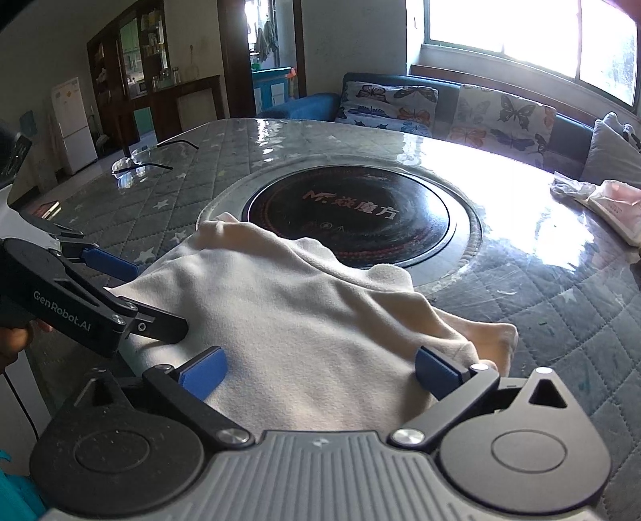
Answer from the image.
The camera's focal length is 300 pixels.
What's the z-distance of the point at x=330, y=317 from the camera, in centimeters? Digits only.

18

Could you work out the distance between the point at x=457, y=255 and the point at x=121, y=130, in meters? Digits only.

3.45

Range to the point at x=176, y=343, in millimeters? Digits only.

169

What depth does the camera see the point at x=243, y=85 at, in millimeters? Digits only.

2365

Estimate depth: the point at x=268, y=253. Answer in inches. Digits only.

9

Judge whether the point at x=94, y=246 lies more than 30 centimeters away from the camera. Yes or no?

No.

